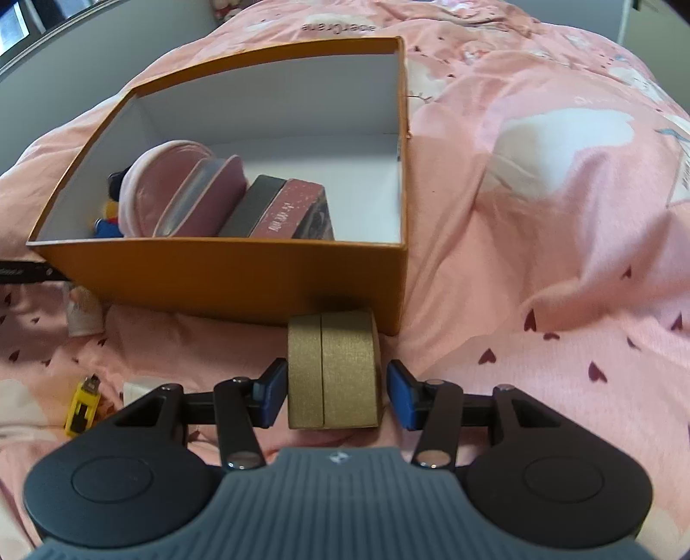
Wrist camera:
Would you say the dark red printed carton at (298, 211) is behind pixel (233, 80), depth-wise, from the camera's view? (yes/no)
No.

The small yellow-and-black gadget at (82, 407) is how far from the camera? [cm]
17.1 centimeters.

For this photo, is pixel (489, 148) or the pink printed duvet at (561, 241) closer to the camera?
The pink printed duvet at (561, 241).

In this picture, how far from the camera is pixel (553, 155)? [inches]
7.1 inches.

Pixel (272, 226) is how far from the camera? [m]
0.169 meters.

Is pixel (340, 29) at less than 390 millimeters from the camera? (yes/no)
No.

